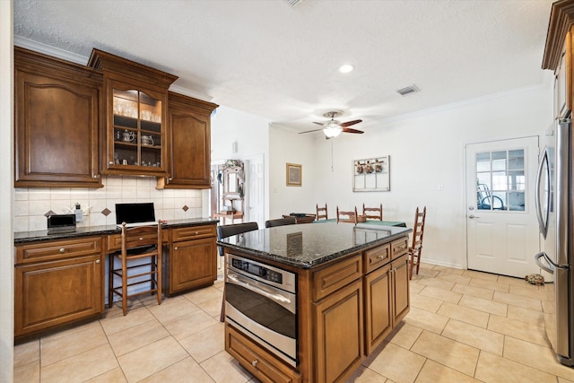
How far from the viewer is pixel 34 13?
6.85ft

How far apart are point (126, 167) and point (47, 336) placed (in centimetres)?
169

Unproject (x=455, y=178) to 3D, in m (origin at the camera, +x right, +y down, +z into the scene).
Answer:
(2.73, -0.22, 4.18)

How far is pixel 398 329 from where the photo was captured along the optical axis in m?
2.34

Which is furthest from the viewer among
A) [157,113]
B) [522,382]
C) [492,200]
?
[492,200]

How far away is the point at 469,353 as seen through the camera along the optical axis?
6.53ft

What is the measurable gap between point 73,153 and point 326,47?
2.73 metres

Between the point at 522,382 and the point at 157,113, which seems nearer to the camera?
the point at 522,382

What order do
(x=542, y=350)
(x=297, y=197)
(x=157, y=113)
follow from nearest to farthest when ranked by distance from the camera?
(x=542, y=350), (x=157, y=113), (x=297, y=197)

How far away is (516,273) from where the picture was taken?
12.0 feet

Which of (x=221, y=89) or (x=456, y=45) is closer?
(x=456, y=45)

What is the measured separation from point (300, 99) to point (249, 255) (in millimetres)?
2978

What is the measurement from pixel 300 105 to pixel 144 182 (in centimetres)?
261

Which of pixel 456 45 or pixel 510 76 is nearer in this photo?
pixel 456 45

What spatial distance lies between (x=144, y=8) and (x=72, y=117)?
4.41 feet

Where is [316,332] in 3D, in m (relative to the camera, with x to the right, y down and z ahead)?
(0.15, 0.74, 1.35)

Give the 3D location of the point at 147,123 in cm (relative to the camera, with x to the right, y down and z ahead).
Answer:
(-163, -80, 301)

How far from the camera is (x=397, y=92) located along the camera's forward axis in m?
3.71

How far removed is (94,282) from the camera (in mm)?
2463

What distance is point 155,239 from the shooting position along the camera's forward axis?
9.34 ft

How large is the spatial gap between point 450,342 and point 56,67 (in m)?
4.31

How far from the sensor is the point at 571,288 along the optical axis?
182 cm

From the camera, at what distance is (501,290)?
10.6 ft
